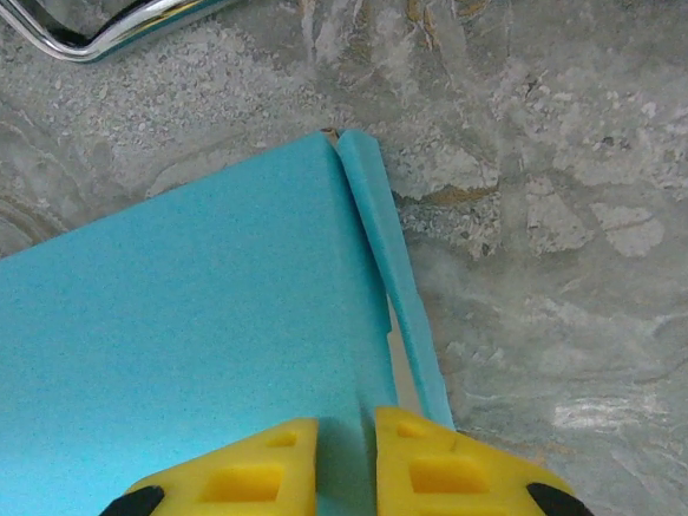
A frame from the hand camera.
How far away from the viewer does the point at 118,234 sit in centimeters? 13.5
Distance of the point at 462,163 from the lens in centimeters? 12.4
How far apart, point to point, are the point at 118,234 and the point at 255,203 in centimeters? 5.0
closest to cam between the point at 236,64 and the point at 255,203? point at 255,203
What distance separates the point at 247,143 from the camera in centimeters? 14.7
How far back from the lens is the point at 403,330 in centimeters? 11.5
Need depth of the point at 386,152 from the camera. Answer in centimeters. 13.1
